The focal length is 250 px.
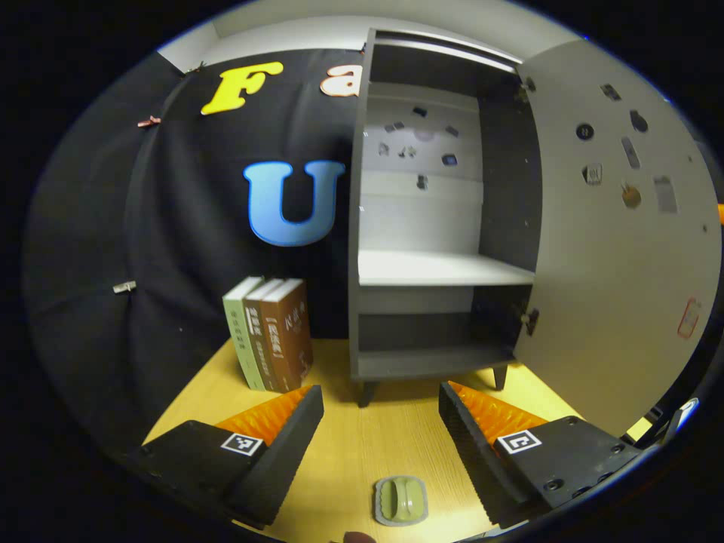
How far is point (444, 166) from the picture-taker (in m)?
0.60

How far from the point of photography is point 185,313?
681mm

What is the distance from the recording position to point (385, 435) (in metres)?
0.35

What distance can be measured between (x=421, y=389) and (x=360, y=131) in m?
0.59

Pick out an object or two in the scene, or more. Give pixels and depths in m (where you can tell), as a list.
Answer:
- cabinet door [621,249]
- table [350,452]: 0.311 m

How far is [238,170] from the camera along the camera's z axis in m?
0.63

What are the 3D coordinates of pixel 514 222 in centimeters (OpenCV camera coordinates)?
(35.2, -13.3, 46.7)

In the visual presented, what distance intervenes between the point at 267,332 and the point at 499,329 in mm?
514

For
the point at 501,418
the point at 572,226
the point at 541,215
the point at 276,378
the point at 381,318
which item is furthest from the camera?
the point at 381,318

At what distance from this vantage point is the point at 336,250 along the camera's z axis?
0.75 meters

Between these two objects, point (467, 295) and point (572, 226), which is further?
point (467, 295)

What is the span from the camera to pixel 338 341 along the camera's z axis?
71.7cm

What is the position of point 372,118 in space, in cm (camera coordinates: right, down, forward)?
(2.2, -49.0, 55.3)

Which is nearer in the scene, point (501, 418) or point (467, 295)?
point (501, 418)

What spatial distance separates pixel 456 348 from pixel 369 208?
1.455ft

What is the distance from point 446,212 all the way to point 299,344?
1.791ft

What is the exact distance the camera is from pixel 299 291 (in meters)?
0.52

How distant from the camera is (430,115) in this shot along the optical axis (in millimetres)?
552
